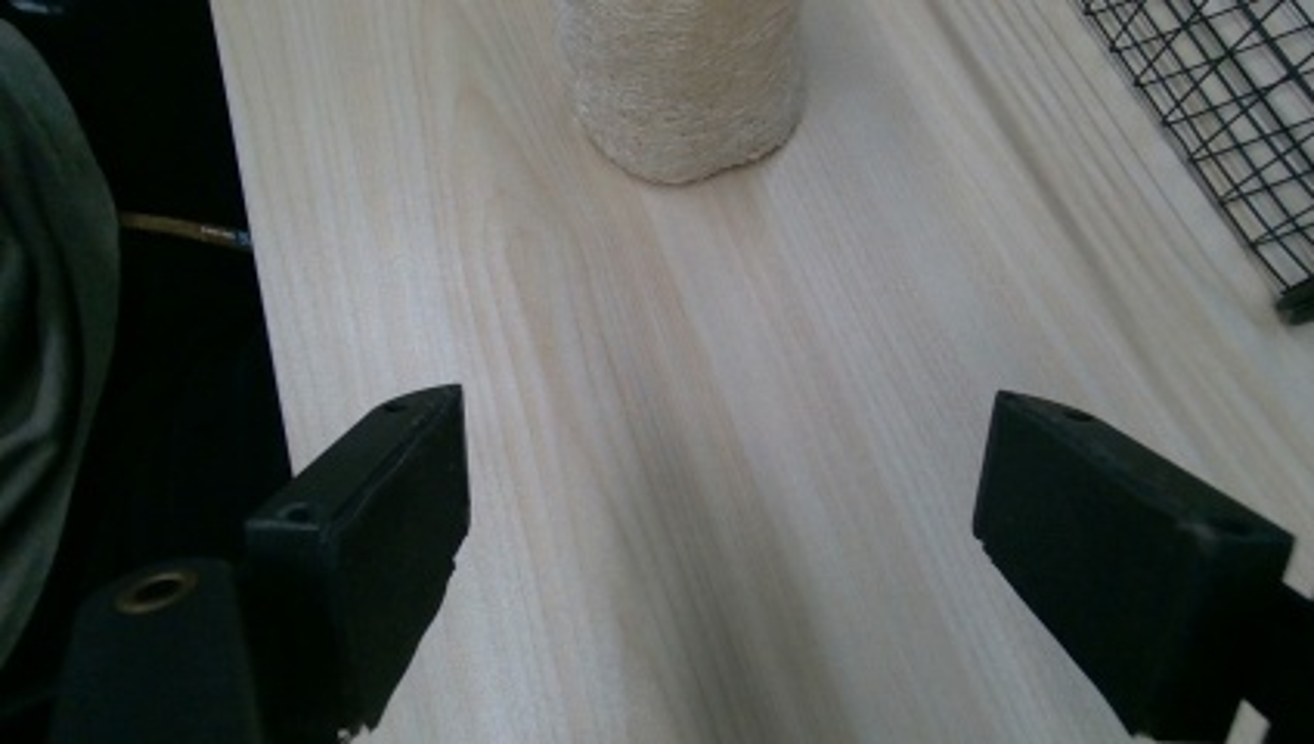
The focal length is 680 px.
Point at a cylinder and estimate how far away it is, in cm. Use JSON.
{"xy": [686, 66], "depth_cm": 14.8}
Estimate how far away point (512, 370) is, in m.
0.173
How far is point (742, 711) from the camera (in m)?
0.148
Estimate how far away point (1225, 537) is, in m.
0.061
